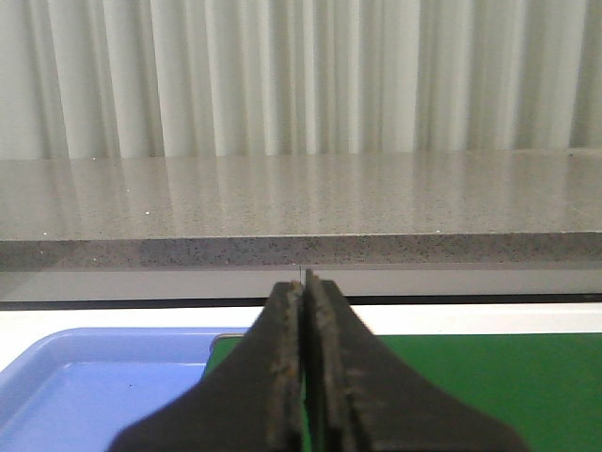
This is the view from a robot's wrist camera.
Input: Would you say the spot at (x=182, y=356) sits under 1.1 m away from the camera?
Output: Yes.
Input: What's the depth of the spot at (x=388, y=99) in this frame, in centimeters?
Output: About 105.1 cm.
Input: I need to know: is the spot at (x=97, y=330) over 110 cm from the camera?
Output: No.
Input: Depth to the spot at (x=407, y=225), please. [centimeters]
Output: It's 59.4 cm away.
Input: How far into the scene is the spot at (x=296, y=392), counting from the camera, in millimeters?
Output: Close to 78 mm.
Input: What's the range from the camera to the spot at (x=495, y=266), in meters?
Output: Roughly 0.574 m from the viewpoint.
